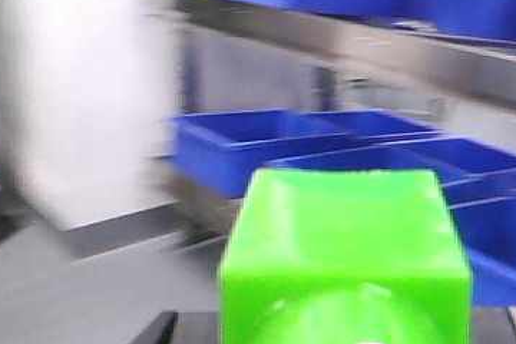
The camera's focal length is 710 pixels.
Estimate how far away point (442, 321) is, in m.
0.087
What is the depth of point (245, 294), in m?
0.087
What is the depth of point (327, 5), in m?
1.715
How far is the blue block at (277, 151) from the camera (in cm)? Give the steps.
Real size ≈ 49.9 cm
Endpoints: (172, 158), (342, 148)
Apparent size = √((342 - 172)² + (158 - 148)²) = 170 px
Distance = focal length · real size / apparent size = 710 · 49.9 / 170 = 208.4 cm
